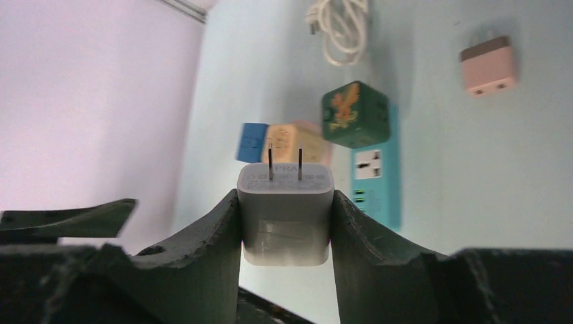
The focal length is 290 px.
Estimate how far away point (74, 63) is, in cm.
69.0
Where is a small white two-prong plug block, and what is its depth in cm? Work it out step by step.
Position in the image: (285, 219)
Edges: (285, 163), (285, 266)
Apparent size = 266 − 163 = 103 px
Physical size ≈ 4.9 cm
Distance from the camera = focal length × physical size / apparent size = 290 × 4.9 / 103 = 13.8 cm
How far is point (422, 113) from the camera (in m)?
0.33
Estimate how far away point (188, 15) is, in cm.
88.4
